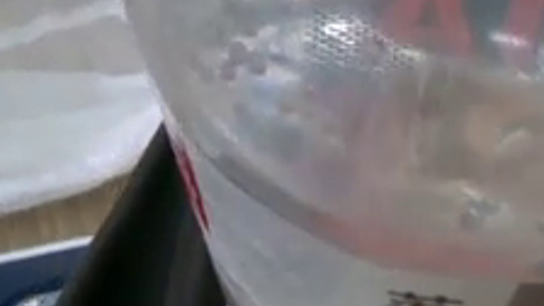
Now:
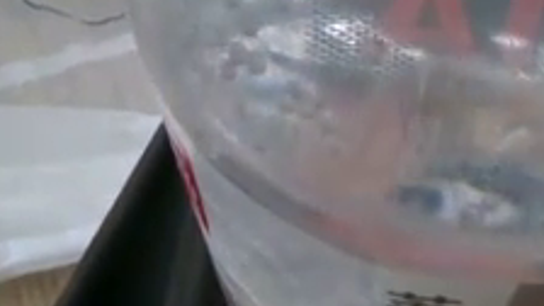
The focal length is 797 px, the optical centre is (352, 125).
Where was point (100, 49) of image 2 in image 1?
[69, 19]
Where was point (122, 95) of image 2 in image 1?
[89, 58]
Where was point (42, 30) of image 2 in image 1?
[15, 3]
